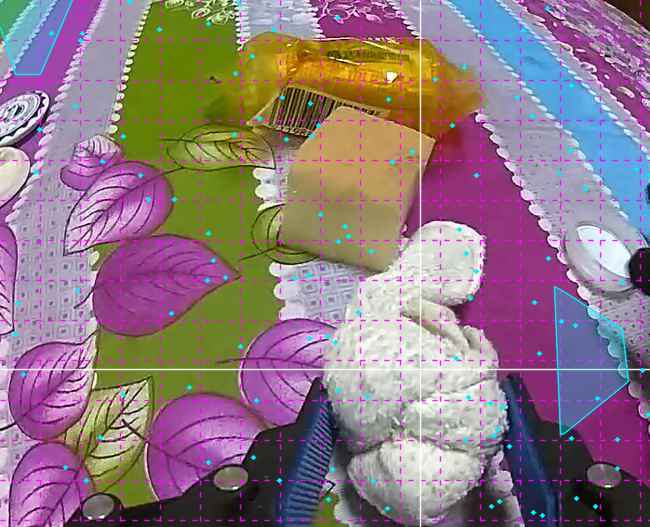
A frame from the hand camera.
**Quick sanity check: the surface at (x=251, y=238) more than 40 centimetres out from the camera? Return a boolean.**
false

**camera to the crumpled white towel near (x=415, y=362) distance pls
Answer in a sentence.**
Along the camera's viewing axis, the crumpled white towel near (x=415, y=362) is 9.4 centimetres out.

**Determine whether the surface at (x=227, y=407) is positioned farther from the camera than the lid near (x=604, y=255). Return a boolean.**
false

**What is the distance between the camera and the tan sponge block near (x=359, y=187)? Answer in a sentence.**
Along the camera's viewing axis, the tan sponge block near (x=359, y=187) is 13.6 centimetres out.

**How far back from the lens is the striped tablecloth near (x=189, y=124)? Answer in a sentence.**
The camera's distance to the striped tablecloth near (x=189, y=124) comes out to 18.7 centimetres.

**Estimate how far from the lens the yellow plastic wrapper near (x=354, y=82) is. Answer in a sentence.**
The range from the camera to the yellow plastic wrapper near (x=354, y=82) is 16.7 centimetres.

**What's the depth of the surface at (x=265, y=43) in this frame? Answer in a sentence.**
The camera is separated from the surface at (x=265, y=43) by 17.2 centimetres.

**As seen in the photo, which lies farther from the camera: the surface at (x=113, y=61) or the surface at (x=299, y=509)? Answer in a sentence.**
Of the surface at (x=113, y=61) and the surface at (x=299, y=509), the more remote from the camera is the surface at (x=113, y=61).

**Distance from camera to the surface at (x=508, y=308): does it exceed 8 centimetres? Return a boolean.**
true

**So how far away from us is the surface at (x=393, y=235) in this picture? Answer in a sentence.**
The camera is separated from the surface at (x=393, y=235) by 14.2 centimetres.

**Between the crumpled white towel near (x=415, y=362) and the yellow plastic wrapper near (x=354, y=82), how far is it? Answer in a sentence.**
Measured in 3D, the distance from the yellow plastic wrapper near (x=354, y=82) to the crumpled white towel near (x=415, y=362) is 11.6 centimetres.

